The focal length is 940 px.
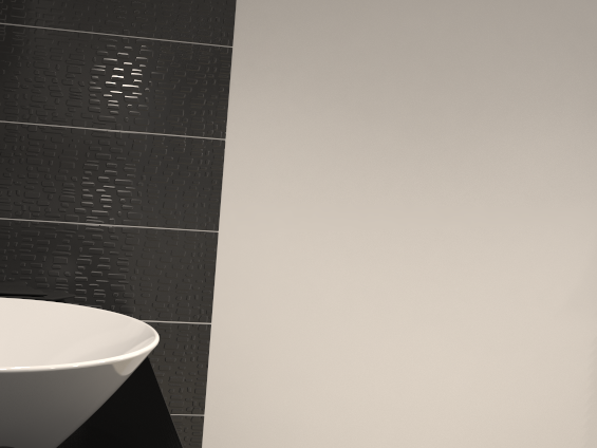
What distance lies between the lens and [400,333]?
9.87ft

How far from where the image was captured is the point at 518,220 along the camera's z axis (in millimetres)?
3075

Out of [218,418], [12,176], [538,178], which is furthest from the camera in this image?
[538,178]

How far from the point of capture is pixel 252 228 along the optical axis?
2.86 m

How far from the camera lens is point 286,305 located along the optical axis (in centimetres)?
291

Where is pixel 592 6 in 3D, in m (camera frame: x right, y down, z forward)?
(0.96, -0.71, 3.08)

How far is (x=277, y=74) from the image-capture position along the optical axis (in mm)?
2840

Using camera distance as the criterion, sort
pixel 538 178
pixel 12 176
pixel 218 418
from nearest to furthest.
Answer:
pixel 12 176 → pixel 218 418 → pixel 538 178

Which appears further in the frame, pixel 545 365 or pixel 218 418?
pixel 545 365

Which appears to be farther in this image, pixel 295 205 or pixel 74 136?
pixel 295 205

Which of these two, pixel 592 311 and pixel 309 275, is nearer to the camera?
pixel 309 275

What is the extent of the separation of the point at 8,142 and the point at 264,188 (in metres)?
0.77

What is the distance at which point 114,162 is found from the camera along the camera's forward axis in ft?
8.99

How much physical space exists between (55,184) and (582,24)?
176cm

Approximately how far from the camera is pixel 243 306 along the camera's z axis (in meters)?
2.87

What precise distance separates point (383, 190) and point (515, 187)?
1.47 feet

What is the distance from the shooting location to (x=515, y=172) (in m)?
3.06

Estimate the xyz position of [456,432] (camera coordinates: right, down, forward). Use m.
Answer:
(0.51, 0.67, 3.08)

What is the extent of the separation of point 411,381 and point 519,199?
684 mm

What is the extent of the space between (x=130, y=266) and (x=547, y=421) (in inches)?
57.8

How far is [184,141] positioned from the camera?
278 centimetres

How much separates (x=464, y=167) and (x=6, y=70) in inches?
56.8

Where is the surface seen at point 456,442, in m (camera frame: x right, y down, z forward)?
(0.51, 0.70, 3.09)
